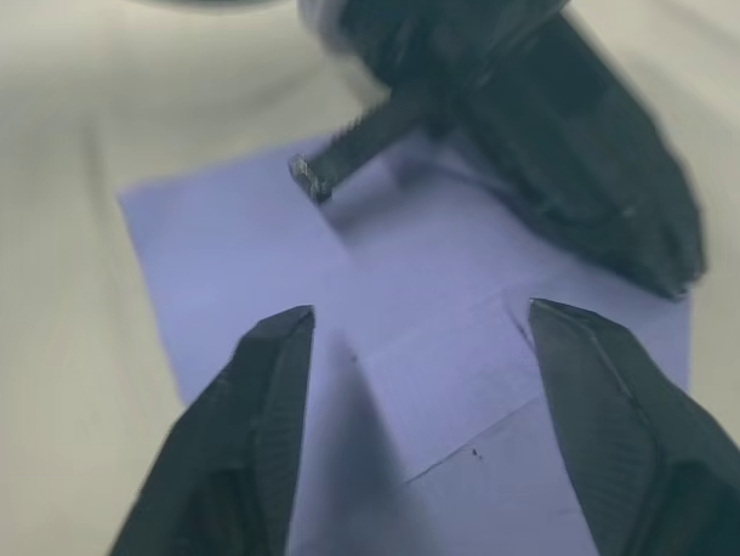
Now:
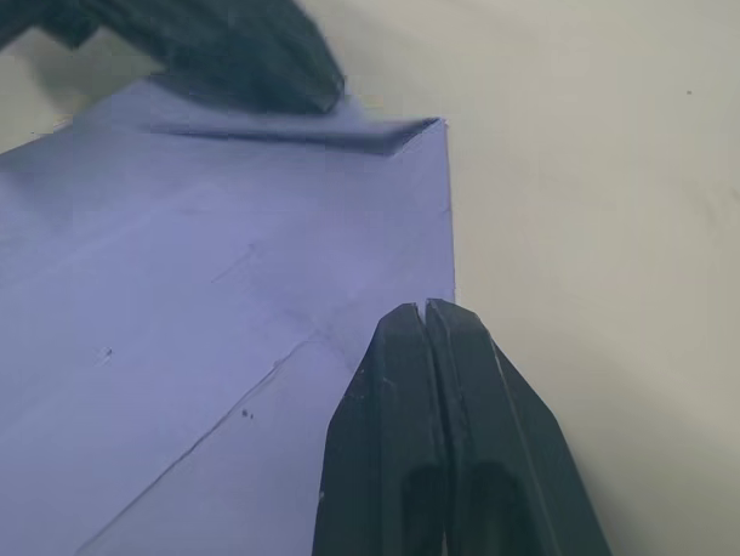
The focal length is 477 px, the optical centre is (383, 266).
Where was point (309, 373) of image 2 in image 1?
[540, 443]
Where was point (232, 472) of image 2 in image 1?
[464, 511]
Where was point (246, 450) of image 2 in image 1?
[479, 496]
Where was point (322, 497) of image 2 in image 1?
on the gripper
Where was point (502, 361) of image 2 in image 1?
on the gripper
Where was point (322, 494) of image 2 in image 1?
on the gripper
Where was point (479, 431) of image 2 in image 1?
on the gripper
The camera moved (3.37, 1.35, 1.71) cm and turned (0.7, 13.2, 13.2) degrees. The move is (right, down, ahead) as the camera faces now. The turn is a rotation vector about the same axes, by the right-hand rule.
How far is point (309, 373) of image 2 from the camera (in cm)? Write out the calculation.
Match in image 1: (540, 443)
Lens distortion: small
With the camera's turn undone = (540, 443) rotated by (-0.7, -13.2, -13.2) degrees = (461, 413)
Parallax in x = 461 - 309 = 152 px
Pixels from centre = 461 - 383 = 78 px
Depth = (focal length * move right - pixels from centre * move ahead) / parallax = (477 * 3.37 - 78 * 1.71) / 152 = (1607.49 - 133.38) / 152 = 1474.11 / 152 = 9.7 cm
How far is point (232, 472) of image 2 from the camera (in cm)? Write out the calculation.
Match in image 1: (464, 511)
Lens distortion: small
With the camera's turn undone = (464, 511) rotated by (-0.7, -13.2, -13.2) degrees = (408, 500)
Parallax in x = 408 - 232 = 176 px
Pixels from centre = 408 - 383 = 25 px
Depth = (focal length * move right - pixels from centre * move ahead) / parallax = (477 * 3.37 - 25 * 1.71) / 176 = (1607.49 - 42.75) / 176 = 1564.74 / 176 = 8.9 cm
